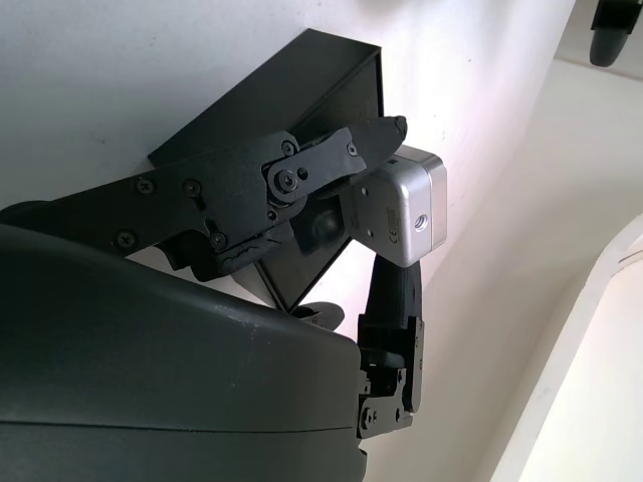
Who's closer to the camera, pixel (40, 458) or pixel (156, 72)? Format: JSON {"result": "pixel (40, 458)"}
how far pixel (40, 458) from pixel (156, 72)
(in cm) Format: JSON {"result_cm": 10.5}
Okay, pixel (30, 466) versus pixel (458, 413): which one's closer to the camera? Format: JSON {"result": "pixel (30, 466)"}
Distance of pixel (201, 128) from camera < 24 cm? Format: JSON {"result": true}
